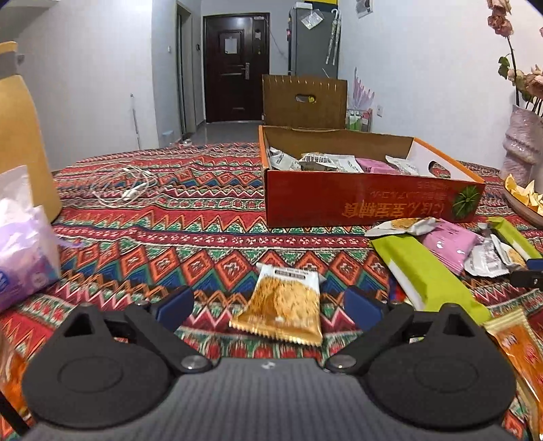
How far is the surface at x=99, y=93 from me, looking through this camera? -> About 1.99 m
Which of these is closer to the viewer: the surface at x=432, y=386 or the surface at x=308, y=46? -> The surface at x=432, y=386
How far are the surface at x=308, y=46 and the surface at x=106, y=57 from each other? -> About 2.19 m
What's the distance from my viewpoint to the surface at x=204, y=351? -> About 0.16 m
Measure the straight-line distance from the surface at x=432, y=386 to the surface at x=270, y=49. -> About 4.73 m
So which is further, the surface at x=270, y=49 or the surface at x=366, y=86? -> The surface at x=270, y=49
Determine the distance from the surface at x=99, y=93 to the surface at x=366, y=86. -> About 2.65 m
